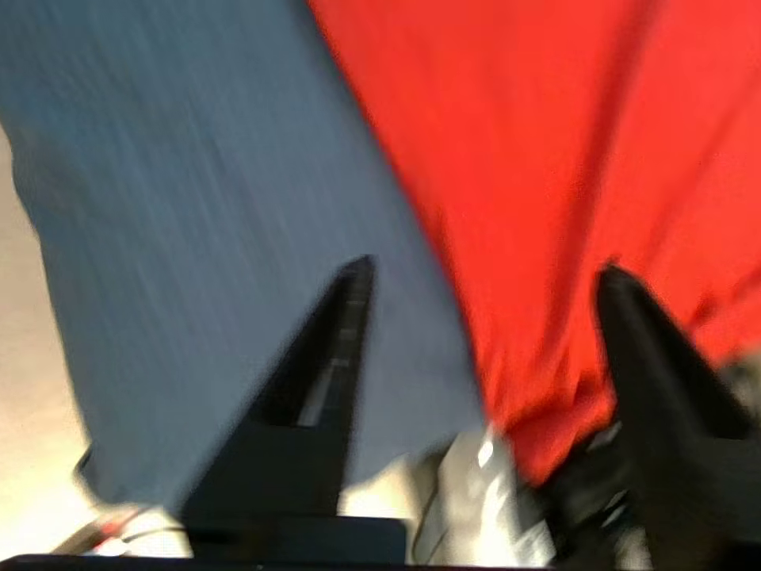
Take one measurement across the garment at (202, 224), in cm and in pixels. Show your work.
Physical size ≈ 13.7 cm
Edges: (46, 272), (387, 168)
Apparent size = √((387 - 46)² + (272 - 168)²) = 357 px
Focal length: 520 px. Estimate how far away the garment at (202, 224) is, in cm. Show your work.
Depth = focal length × physical size / apparent size = 520 × 13.7 / 357 = 20.0 cm
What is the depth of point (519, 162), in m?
0.221
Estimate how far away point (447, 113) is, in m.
0.208
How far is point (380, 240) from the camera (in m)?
0.210
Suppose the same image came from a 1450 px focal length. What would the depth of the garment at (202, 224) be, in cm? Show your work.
Depth = focal length × physical size / apparent size = 1450 × 13.7 / 357 = 55.6 cm
